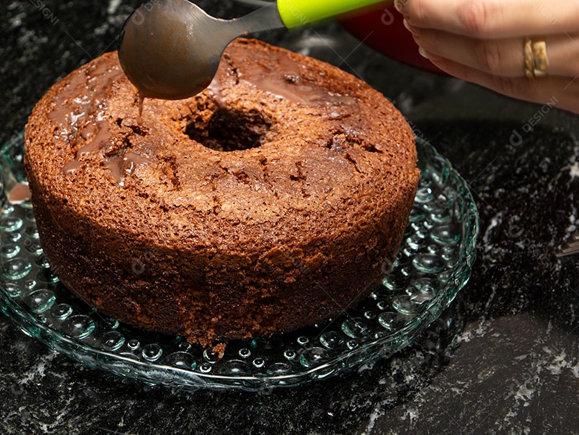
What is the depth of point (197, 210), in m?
0.87
